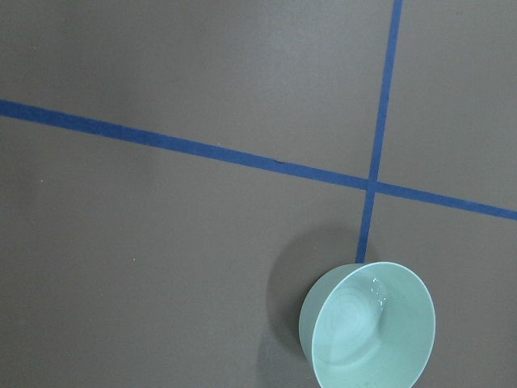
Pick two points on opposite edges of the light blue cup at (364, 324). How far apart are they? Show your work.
Actual size: about 11.7 cm
Edges: (299, 324), (435, 324)
Size in the image = 435 - 299 = 136 px
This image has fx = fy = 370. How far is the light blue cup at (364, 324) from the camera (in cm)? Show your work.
Depth = focal length * actual size / size in the image = 370 * 11.7 / 136 = 31.8 cm
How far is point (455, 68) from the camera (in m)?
0.372
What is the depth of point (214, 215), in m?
0.290
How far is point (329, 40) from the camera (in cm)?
31.9
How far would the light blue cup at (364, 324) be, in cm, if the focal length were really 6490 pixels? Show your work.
Depth = focal length * actual size / size in the image = 6490 * 11.7 / 136 = 558.3 cm
